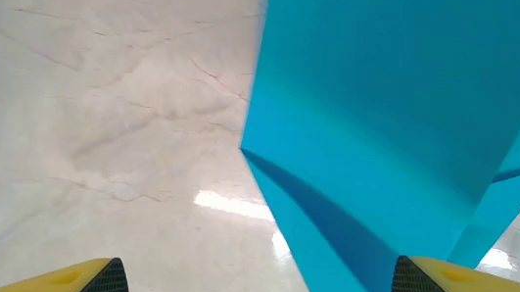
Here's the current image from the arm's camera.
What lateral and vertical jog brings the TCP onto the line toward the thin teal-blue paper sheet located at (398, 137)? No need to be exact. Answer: Approximately 58 mm to the right and 1 mm up.
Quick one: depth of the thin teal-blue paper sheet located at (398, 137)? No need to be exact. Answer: About 157 mm.
